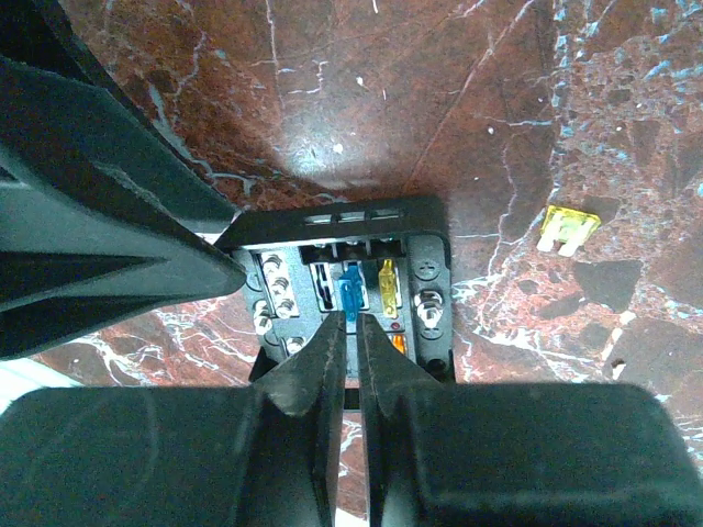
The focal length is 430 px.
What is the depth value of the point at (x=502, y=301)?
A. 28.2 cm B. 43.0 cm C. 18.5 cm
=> C
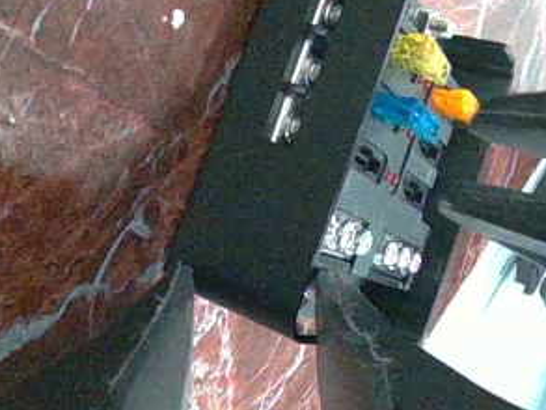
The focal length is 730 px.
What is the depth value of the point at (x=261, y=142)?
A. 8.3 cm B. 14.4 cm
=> B
